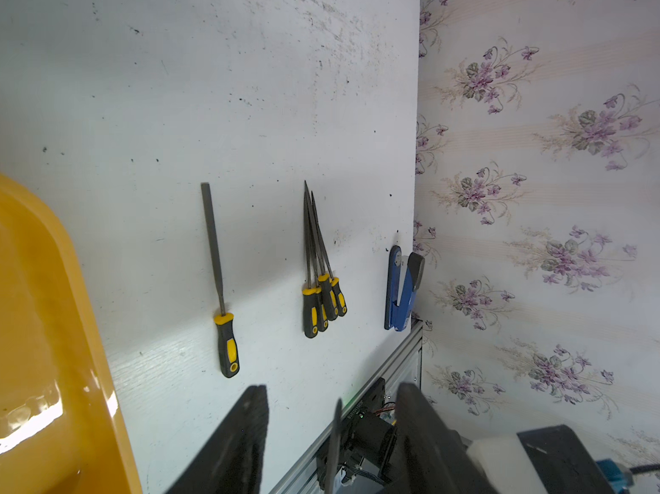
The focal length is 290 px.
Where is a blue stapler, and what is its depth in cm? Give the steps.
Pixel: (400, 302)
Opposite edges: (396, 329), (407, 256)
Span in pixels = √((407 − 396)² + (329 − 256)²) = 74 px
Actual span ≈ 13.9 cm
Distance = focal length × actual span ÷ span in pixels = 290 × 13.9 ÷ 74 = 54.5 cm
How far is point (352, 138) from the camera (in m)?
0.42
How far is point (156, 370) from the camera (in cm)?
23.9
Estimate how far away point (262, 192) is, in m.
0.30
